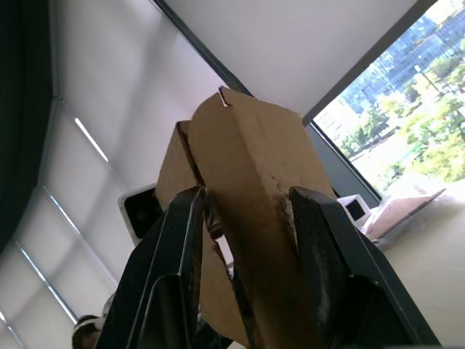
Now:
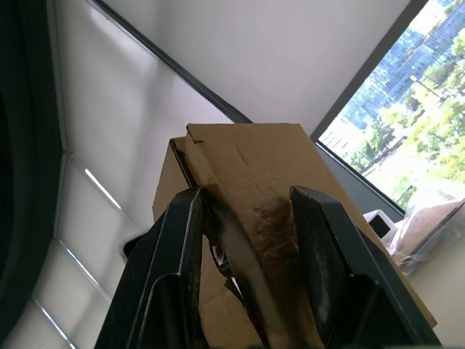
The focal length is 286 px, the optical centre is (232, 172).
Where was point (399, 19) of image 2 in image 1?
[412, 9]
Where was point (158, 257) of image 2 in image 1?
on the gripper
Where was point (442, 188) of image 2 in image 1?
[419, 183]
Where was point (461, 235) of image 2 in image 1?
[424, 227]
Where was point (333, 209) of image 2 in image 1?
on the gripper
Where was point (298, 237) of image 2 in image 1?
on the gripper
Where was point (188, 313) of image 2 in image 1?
on the gripper
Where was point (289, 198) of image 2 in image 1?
on the gripper
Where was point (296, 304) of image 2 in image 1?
on the gripper
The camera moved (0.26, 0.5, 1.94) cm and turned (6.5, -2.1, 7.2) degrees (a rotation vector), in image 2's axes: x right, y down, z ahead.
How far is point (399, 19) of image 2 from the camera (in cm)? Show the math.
Match in image 1: (412, 9)
Lens distortion: small
With the camera's turn undone = (412, 9) rotated by (-6.5, 2.1, -7.2) degrees = (396, 26)
Disparity in y = 26 - 19 = 7 px, too small to triangulate
Depth: about 72.6 cm
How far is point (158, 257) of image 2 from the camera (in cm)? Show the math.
Match in image 1: it moves with the camera, so can't triangulate
Depth: about 6.4 cm
